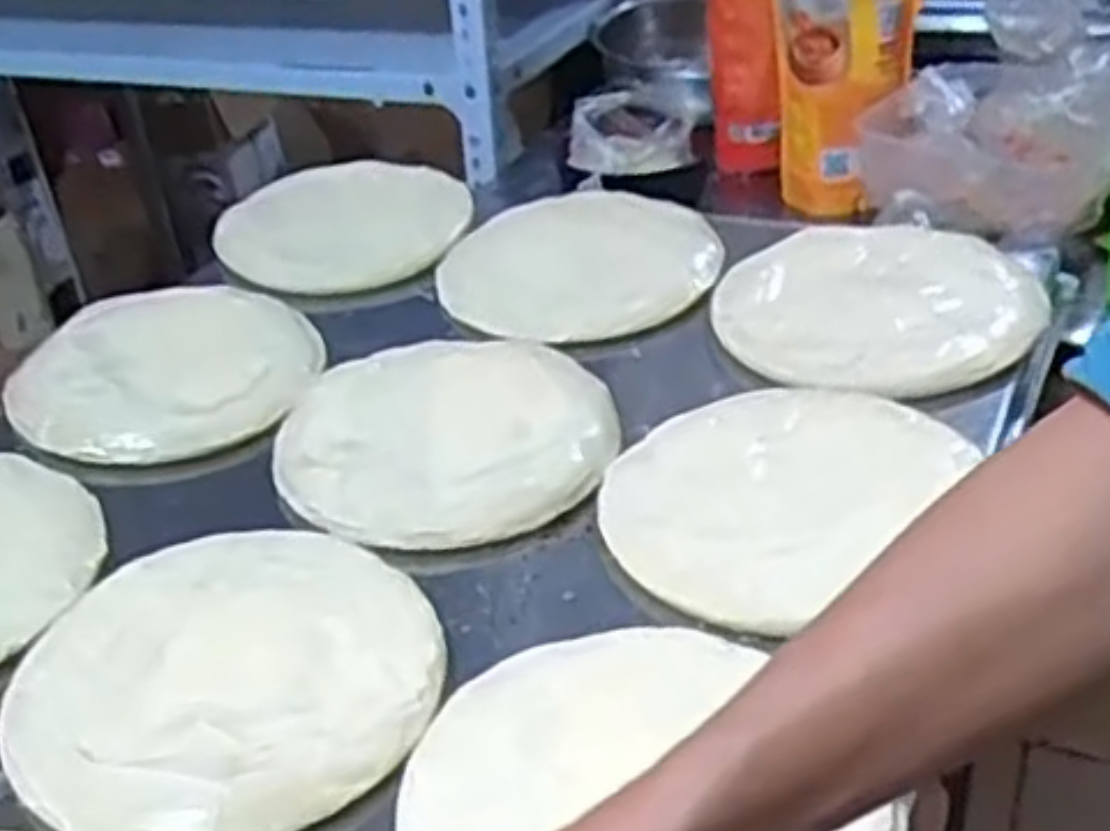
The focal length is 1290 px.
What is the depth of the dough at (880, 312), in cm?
82.5
